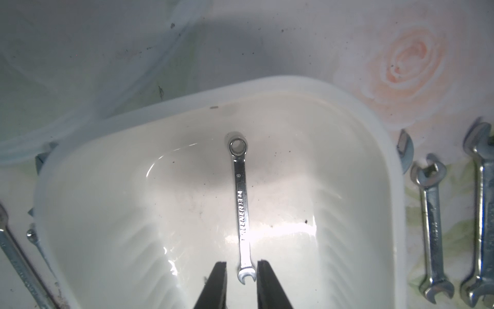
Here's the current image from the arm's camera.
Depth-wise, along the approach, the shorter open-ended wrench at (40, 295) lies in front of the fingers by 36 millimetres.
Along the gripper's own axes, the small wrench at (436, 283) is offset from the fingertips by 169 millimetres to the right, 68 millimetres down and 27 millimetres forward.
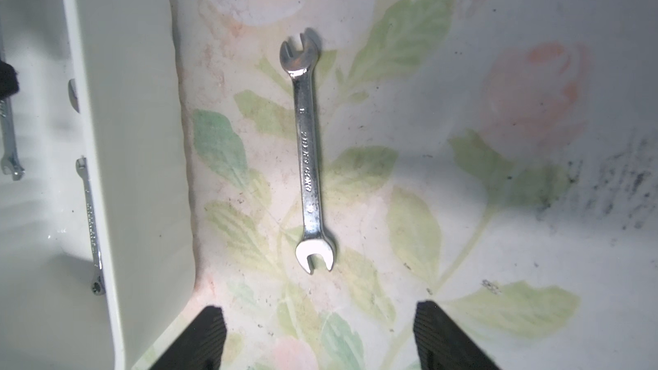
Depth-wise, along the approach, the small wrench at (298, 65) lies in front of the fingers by 87 millimetres.
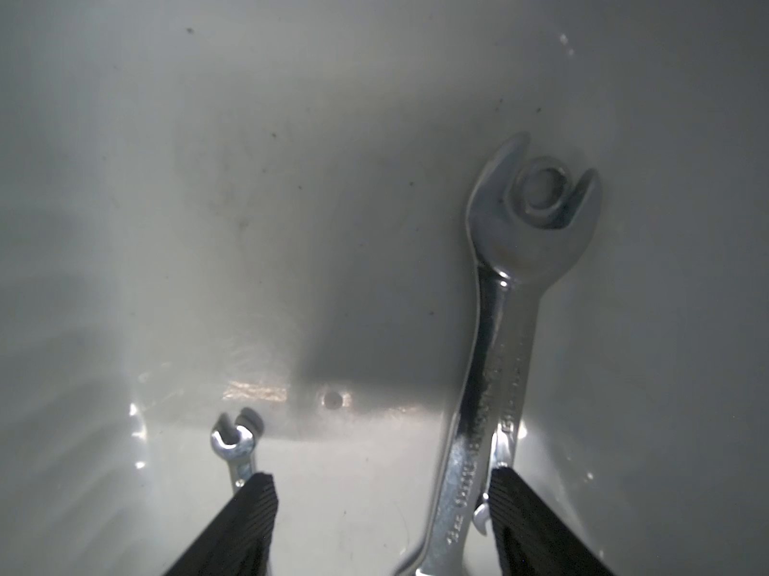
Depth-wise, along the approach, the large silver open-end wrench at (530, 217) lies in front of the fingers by 32 millimetres.
